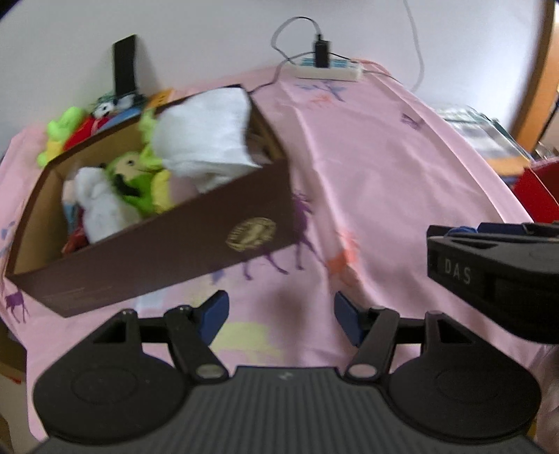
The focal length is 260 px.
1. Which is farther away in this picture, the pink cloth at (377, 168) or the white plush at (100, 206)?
pink cloth
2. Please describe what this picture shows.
The picture shows a table covered with a pink cloth with a purple floral pattern, on which stands an open brown box of what appear to be soft toys, with black gripper parts in the foreground and a small device with a cable at the far end.
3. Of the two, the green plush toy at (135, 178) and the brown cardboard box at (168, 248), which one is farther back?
green plush toy
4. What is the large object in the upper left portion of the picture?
It is an open brown box filled with what appear to be soft toys.
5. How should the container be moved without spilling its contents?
It should be kept upright and level, with support on opposite sides, because its top is open.
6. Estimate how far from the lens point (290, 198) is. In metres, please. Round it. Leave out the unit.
0.20
